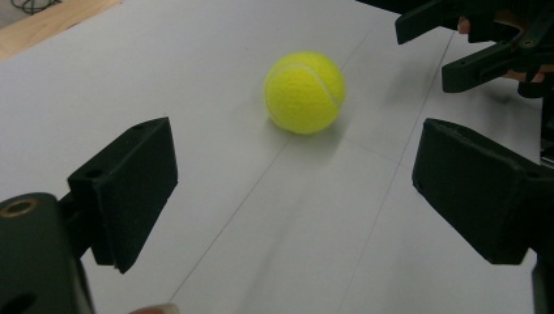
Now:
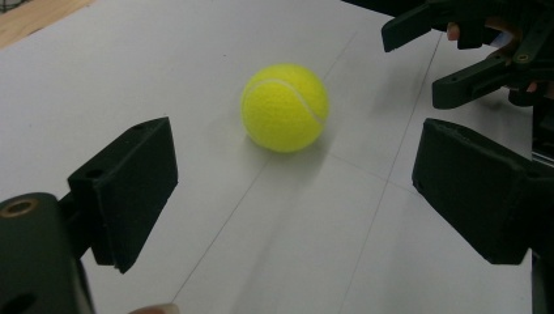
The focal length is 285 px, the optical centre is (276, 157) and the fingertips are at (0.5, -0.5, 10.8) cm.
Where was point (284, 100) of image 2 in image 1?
[305, 83]
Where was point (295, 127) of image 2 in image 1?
[315, 108]
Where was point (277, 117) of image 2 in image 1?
[298, 98]
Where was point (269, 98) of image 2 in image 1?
[292, 81]
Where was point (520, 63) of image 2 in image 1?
[525, 48]
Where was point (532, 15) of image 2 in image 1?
[538, 6]
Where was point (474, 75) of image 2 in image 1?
[482, 59]
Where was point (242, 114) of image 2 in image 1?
[265, 97]
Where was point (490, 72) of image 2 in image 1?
[497, 57]
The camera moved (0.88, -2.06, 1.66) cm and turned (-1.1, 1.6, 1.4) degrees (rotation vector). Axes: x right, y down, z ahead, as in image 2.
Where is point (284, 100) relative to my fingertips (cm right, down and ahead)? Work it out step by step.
Match in image 1: (305, 83)
Lens distortion: small
Corrected for the turn = (305, 83) rotated by (1.1, -1.6, -1.4) degrees = (295, 77)
Shift in y = 77 - 100 = -23 px
Pixels from centre = 77 - 157 = -80 px
Depth = (focal length * move down - pixels from centre * move ahead) / shift = (285 * (-2.06) - (-80) * 1.66) / (-23) = (-587.1 - (-132.8)) / (-23) = -454.3 / (-23) = 19.8 cm
Right of the camera = (x - centre x) * depth / focal length = (284 - 276) * 19.8 / 285 = 0.6 cm
Down from the camera = (y - centre y) * depth / focal length = (100 - 157) * 19.8 / 285 = -4.0 cm
Offset = (right, down, depth) - fingertips = (0.6, -4.0, 19.8) - (0.5, -0.5, 10.8) = (0.1, -3.5, 9.0) cm
Between the fingers? no
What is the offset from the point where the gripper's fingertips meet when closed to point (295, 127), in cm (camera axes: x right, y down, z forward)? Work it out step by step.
Match in image 1: (315, 108)
Lens distortion: small
Corrected for the turn = (315, 108) rotated by (1.1, -1.6, -1.4) degrees = (306, 102)
Shift in y = 102 - 127 = -25 px
Pixels from centre = 102 - 157 = -55 px
Depth = (focal length * move down - pixels from centre * move ahead) / shift = (285 * (-2.06) - (-55) * 1.66) / (-25) = (-587.1 - (-91.3)) / (-25) = -495.8 / (-25) = 19.8 cm
Right of the camera = (x - centre x) * depth / focal length = (295 - 276) * 19.8 / 285 = 1.3 cm
Down from the camera = (y - centre y) * depth / focal length = (127 - 157) * 19.8 / 285 = -2.1 cm
Offset = (right, down, depth) - fingertips = (1.3, -2.1, 19.8) - (0.5, -0.5, 10.8) = (0.8, -1.6, 9.0) cm
Between the fingers? no
